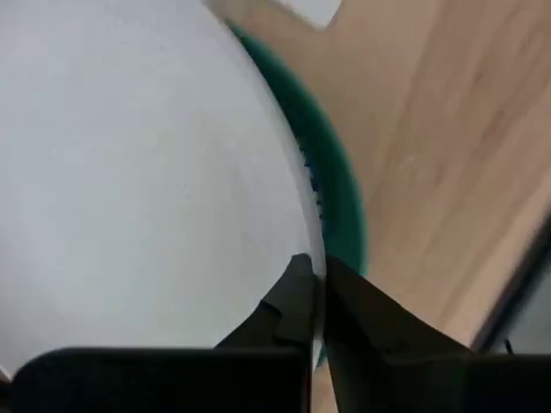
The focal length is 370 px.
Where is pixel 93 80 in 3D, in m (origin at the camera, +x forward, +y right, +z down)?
(0.135, -0.067, -0.046)

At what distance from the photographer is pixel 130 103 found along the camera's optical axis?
0.13 metres

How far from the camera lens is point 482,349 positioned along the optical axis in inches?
9.45

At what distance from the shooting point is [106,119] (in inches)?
5.60

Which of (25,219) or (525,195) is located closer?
(25,219)

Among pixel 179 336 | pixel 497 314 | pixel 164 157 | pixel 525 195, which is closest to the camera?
pixel 164 157

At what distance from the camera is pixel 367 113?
0.19 m

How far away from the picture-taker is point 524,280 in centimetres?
21.9

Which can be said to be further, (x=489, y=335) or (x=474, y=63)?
(x=489, y=335)

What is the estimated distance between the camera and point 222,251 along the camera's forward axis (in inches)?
5.62

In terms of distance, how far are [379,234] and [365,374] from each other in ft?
0.52

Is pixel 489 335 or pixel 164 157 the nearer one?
pixel 164 157

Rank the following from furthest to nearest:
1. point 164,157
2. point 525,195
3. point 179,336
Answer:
point 525,195 → point 179,336 → point 164,157

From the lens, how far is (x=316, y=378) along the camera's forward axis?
26.0 centimetres

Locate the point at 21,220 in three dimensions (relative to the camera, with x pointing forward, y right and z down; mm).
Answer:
(168, -117, 7)

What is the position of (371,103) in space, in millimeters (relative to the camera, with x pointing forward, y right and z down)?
(187, 48, -51)

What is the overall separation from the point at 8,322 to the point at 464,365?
204mm

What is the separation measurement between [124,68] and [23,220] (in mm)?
94

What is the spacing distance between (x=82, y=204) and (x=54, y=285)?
1.75 inches

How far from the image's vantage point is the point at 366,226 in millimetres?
213

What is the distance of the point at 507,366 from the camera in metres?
0.03

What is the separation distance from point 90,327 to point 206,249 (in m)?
0.08
